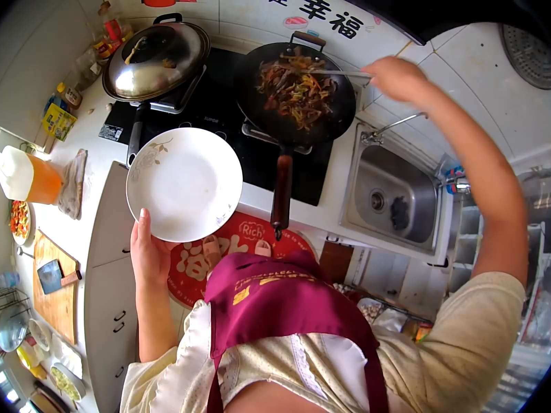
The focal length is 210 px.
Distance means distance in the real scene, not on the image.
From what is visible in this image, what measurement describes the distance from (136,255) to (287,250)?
116.8cm

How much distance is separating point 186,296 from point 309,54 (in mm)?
1404

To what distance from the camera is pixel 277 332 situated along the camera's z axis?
0.239 metres

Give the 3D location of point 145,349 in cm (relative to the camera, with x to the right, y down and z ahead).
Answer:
(-23.7, 26.7, 26.8)

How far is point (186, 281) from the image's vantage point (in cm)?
122.8

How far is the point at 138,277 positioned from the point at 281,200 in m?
0.289

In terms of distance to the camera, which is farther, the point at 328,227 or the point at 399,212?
the point at 399,212

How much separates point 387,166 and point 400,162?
6.2 cm

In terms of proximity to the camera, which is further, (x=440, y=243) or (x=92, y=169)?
(x=440, y=243)

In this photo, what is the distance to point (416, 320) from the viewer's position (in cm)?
66.6

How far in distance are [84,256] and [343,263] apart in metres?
1.503

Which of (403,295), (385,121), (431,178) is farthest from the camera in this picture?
(403,295)

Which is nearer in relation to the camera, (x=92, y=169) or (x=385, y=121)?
(x=92, y=169)

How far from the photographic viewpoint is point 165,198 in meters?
0.335

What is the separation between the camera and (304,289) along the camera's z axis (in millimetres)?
279

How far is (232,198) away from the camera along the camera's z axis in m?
0.344

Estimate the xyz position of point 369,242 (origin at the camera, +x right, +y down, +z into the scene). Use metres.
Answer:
(0.320, 0.121, 0.662)

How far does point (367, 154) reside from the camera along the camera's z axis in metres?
0.817

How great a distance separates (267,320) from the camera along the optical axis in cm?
24.4

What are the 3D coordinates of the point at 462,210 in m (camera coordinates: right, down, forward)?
(0.850, 0.021, 0.677)

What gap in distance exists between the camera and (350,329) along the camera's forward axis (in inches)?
8.33

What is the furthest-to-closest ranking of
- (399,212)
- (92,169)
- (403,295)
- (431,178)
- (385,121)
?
(403,295) > (399,212) > (431,178) > (385,121) > (92,169)

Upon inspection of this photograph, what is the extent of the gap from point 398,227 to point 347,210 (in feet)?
1.366
